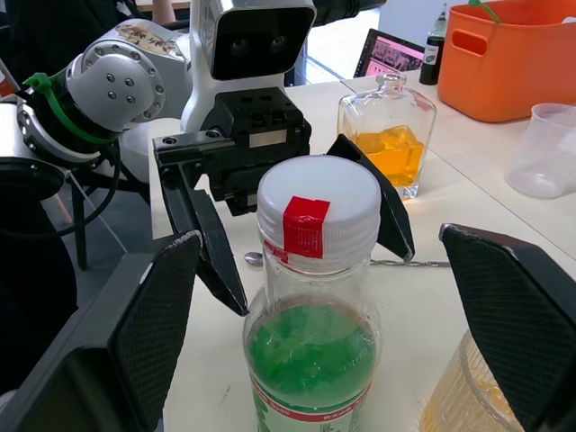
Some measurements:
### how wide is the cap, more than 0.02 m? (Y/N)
Y

